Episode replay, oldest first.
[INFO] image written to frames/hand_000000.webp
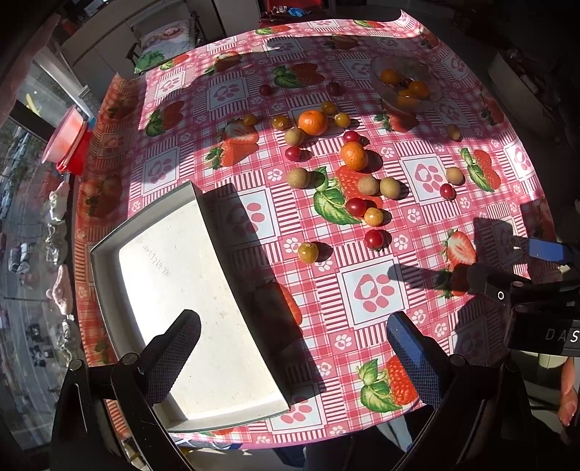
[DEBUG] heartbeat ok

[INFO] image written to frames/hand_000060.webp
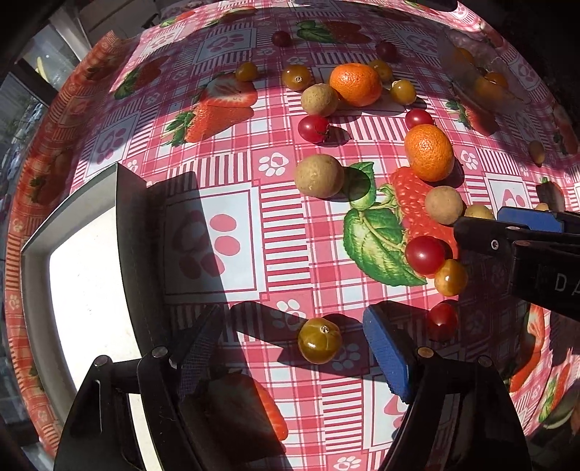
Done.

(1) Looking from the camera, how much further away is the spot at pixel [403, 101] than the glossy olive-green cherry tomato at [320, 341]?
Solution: Around 3.2 cm.
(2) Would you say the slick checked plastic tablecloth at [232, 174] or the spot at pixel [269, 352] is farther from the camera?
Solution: The slick checked plastic tablecloth at [232, 174].
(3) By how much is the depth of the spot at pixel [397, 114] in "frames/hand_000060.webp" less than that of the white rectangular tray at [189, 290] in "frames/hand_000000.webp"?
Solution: 11.4 cm.
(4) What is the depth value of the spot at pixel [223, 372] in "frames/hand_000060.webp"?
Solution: Around 11.9 cm.
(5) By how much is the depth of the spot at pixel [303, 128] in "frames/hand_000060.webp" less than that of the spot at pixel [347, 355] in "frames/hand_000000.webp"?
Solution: 10.6 cm.
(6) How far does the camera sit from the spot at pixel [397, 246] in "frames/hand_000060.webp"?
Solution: Around 12.4 cm.
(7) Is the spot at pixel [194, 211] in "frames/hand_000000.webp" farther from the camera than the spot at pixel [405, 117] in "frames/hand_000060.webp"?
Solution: Yes.
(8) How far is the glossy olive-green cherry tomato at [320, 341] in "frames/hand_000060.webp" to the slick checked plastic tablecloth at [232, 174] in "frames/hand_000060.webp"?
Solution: Around 11.5 cm.
